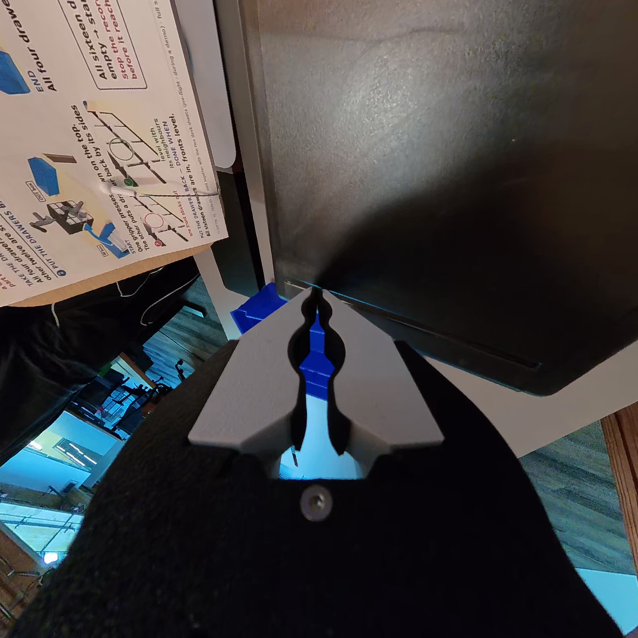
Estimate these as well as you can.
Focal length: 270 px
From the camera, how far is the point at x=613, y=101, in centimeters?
6.3 centimeters
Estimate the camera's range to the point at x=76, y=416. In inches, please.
157.3 inches
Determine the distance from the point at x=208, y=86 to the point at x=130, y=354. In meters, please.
1.995 meters
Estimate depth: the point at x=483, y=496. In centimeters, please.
5.4 centimeters
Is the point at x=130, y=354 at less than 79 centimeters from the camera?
no
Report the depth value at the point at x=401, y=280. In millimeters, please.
123 millimeters
